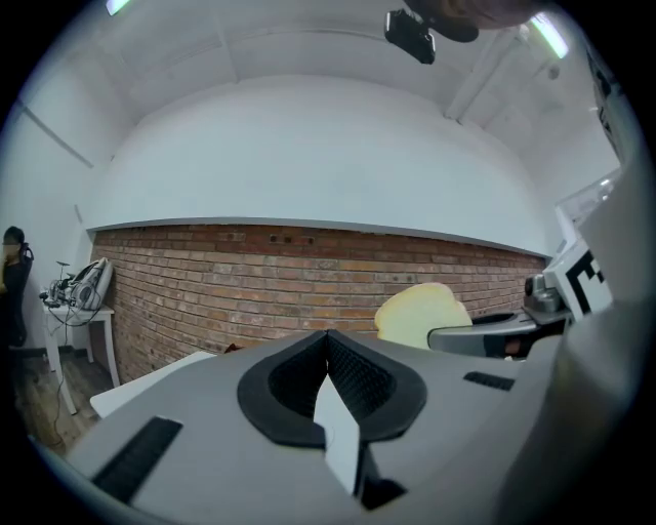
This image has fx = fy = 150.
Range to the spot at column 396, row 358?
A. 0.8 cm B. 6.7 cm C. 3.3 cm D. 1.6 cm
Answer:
B
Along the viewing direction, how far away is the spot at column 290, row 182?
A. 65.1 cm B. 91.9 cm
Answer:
A
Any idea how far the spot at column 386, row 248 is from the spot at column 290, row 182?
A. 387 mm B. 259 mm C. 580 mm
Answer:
C
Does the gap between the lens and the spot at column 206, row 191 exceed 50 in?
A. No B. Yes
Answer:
A
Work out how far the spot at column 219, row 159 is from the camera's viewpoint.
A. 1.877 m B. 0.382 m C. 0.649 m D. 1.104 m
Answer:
C
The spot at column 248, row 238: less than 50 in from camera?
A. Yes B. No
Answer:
A
